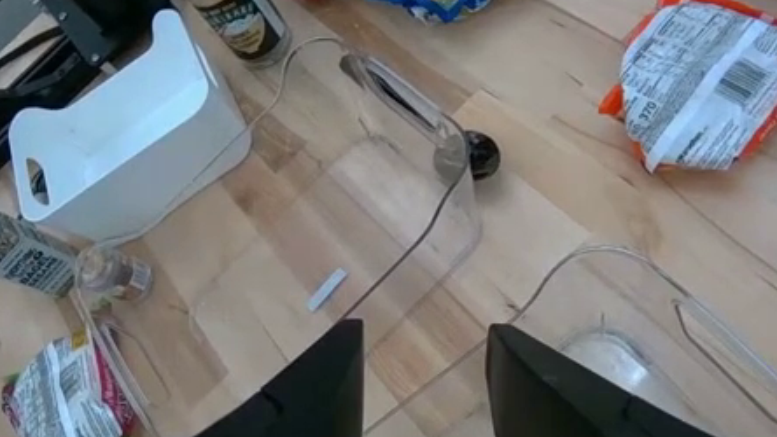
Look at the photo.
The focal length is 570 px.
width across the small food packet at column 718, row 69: 112 millimetres
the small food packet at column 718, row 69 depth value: 357 millimetres
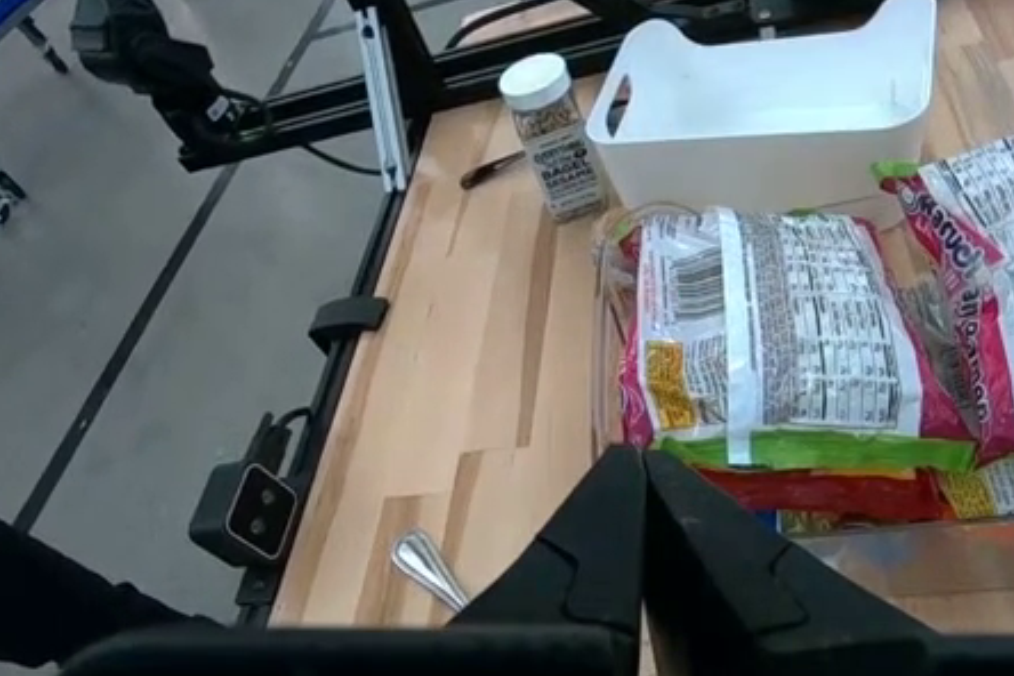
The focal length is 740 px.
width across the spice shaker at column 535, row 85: 40 millimetres
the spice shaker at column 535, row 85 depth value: 455 millimetres
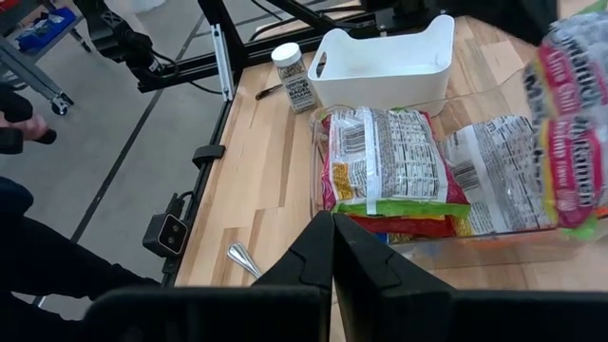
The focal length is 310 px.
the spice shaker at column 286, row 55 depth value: 436 millimetres
